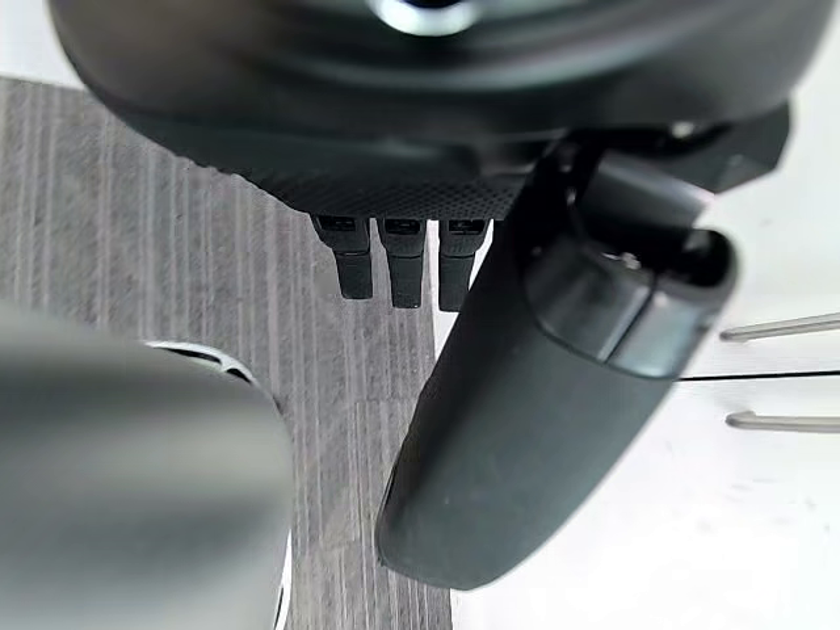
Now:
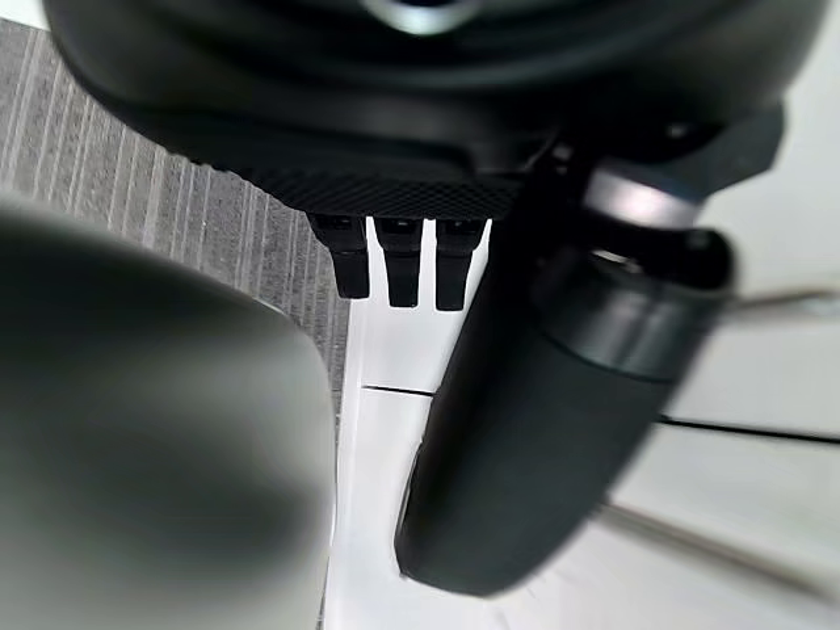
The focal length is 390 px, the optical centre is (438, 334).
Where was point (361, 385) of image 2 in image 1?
hidden
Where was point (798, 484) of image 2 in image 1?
out of view
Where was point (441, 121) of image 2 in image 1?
on the gripper
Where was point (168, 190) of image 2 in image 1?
[285, 240]
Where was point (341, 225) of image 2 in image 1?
on the gripper
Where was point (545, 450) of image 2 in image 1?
on the gripper
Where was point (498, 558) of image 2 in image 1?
on the gripper
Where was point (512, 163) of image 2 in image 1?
on the gripper
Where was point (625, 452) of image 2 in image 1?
on the gripper
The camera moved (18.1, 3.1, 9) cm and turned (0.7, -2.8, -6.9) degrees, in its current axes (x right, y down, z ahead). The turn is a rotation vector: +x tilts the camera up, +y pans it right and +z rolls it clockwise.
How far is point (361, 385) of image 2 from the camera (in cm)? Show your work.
In image 1: hidden, so can't triangulate
Depth ≈ 53.8 cm
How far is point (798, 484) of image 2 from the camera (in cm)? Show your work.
In image 1: out of view, so can't triangulate
Depth ≈ 12.3 cm
